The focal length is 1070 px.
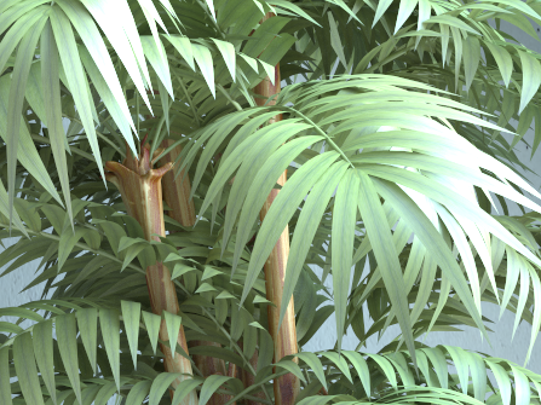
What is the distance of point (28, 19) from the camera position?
1.78 ft

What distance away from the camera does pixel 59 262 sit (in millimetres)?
785

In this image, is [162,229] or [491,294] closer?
[162,229]

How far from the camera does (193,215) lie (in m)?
0.99

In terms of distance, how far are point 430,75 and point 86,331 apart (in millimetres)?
436

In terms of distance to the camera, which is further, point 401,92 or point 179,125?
point 179,125

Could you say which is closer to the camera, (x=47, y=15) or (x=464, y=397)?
(x=47, y=15)

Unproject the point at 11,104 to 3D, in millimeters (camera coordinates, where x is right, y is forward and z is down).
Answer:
(-126, 516, -48)

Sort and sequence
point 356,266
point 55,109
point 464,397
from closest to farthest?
point 55,109
point 464,397
point 356,266

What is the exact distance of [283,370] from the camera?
92 cm

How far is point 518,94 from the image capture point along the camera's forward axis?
1.08m

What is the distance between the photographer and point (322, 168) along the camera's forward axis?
21.8 inches

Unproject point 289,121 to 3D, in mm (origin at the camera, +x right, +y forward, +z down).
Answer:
(11, 641, -48)

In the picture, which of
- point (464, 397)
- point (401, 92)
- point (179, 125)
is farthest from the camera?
point (179, 125)

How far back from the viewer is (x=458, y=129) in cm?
101

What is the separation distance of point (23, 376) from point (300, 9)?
14.5 inches

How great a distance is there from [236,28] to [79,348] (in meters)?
0.34

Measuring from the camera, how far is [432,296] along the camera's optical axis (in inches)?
38.4

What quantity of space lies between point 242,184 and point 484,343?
5.24ft

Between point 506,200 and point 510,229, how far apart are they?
3.94ft

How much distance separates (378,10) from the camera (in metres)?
0.88

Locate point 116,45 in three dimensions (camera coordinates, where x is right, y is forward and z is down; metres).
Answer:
(-0.08, 0.54, -0.08)

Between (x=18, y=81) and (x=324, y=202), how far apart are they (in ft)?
0.53
